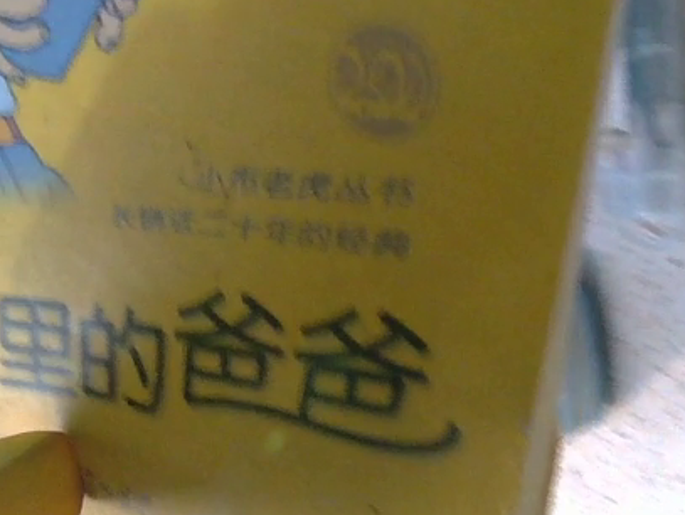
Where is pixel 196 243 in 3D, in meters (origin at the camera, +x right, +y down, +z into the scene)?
(-0.019, -0.002, 0.089)

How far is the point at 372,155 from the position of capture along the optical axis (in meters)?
0.078

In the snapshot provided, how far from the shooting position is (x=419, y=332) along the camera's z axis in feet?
0.265

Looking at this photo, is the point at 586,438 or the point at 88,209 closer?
the point at 88,209

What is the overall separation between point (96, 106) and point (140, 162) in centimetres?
1.0

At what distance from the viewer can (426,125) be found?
7.5 centimetres

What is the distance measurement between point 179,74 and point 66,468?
5.7 cm

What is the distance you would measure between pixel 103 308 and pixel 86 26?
0.039 m

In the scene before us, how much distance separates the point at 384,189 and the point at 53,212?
51 mm

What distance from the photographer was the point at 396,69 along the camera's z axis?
7.5cm

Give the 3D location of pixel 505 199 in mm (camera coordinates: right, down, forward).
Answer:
(19, -7, 74)

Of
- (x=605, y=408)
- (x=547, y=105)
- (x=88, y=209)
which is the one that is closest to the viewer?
(x=547, y=105)

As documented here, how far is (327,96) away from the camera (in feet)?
0.258

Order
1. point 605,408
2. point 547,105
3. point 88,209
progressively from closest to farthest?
point 547,105
point 88,209
point 605,408

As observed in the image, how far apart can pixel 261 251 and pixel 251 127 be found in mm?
16

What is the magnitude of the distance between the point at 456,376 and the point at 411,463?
0.014m

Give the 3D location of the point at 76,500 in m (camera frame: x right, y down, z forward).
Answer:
(-0.038, 0.035, 0.099)

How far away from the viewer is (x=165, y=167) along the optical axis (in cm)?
8.9

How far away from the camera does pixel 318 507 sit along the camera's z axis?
0.303 feet

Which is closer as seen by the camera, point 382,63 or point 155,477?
point 382,63

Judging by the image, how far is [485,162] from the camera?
0.074m

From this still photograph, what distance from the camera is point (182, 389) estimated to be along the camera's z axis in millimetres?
95

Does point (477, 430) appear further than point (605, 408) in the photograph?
No
